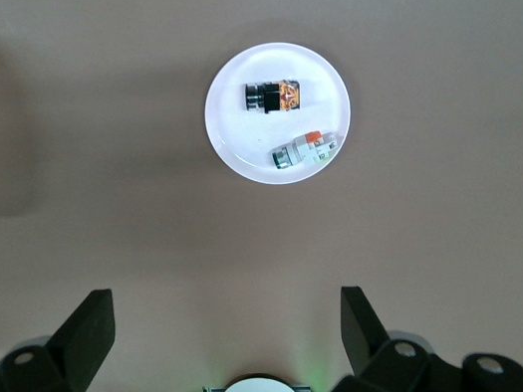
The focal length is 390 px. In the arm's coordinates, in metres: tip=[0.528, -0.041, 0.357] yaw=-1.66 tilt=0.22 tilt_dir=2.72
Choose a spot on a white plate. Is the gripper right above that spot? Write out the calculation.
White plate: at (244, 137)
Going straight down, the gripper lands at: (260, 113)
Error right in the picture ~ -0.021 m
Error up in the picture ~ -0.034 m
Picture right, in the arm's axes = (cos(yaw), sin(yaw)) = (cos(-1.66), sin(-1.66)) = (-0.089, -0.996)
Picture up, in the arm's axes = (-sin(yaw), cos(yaw)) = (0.996, -0.089)
Move = error right * picture right + error up * picture up = -0.021 * (-0.089, -0.996) + (-0.034) * (0.996, -0.089) = (-0.032, 0.024) m
New position = tip + move = (0.528, -0.041) + (-0.032, 0.024) = (0.496, -0.017) m
Distance to move = sqrt((-0.032)**2 + 0.024**2) = 0.040 m
Lined up (within 0.02 m)? 0.040 >= 0.02, so no
